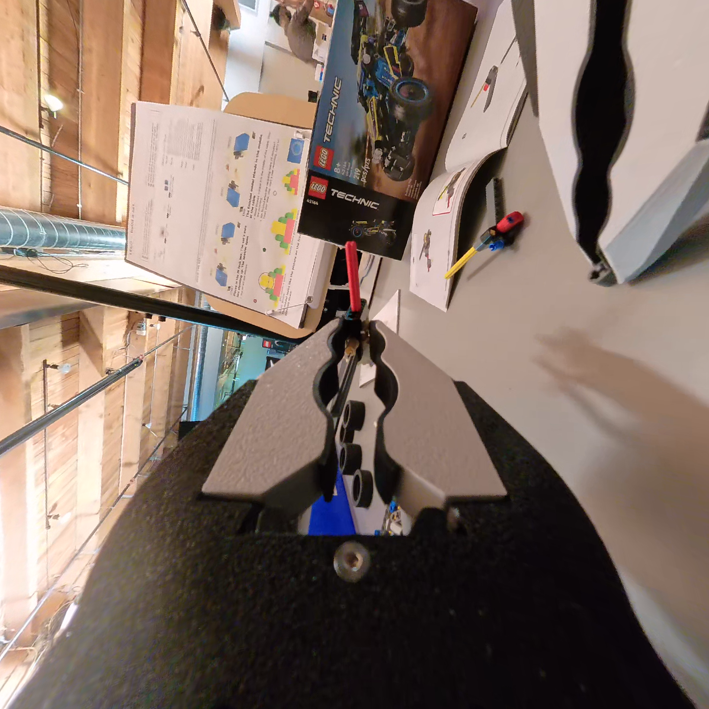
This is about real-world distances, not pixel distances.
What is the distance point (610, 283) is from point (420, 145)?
0.304 m

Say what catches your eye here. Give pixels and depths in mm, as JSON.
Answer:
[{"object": "red-axle subassembly", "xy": [352, 274], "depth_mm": 129}]

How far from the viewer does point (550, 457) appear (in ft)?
0.465

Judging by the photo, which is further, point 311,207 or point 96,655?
point 311,207

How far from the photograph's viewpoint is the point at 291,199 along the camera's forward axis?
18.25 inches

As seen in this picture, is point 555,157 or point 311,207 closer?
point 555,157

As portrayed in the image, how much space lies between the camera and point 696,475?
0.093 meters

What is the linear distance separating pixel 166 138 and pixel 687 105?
68.3 centimetres

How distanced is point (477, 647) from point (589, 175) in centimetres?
14.0

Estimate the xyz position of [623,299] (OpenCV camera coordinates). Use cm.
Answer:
(11.1, -2.3, 12.4)

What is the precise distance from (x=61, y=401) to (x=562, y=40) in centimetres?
539.2

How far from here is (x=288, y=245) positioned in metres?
0.479

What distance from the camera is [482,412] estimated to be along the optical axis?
0.085 metres

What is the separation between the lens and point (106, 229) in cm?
293.3

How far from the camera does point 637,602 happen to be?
101 millimetres

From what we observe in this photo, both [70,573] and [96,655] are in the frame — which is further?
[70,573]

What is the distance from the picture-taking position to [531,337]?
16.7 centimetres

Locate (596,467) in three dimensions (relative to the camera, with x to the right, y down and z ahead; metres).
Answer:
(0.099, 0.046, 0.122)
